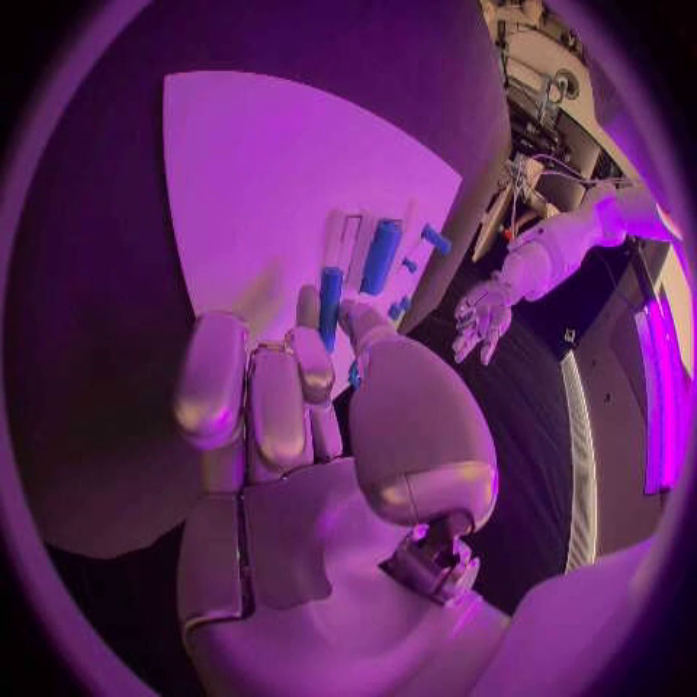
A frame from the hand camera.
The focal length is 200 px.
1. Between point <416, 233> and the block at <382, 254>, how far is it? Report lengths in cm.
11.6 centimetres
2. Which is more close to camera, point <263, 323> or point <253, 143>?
point <253, 143>
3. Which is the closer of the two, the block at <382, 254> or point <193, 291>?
point <193, 291>
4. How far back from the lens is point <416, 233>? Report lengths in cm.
24.4 centimetres
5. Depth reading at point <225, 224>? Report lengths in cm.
8.9 centimetres
